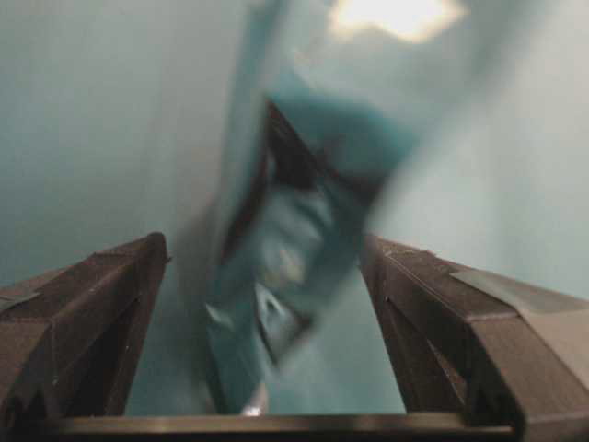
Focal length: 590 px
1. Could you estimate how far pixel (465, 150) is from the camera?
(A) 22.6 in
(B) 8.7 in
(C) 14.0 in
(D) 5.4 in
B
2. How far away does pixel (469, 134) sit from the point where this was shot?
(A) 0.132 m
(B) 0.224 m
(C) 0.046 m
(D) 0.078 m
B
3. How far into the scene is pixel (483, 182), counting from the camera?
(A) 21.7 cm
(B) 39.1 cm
A
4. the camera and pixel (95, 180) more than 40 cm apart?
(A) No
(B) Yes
A
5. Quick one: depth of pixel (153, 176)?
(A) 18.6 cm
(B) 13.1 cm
A
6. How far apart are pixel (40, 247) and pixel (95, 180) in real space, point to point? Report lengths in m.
0.026 m
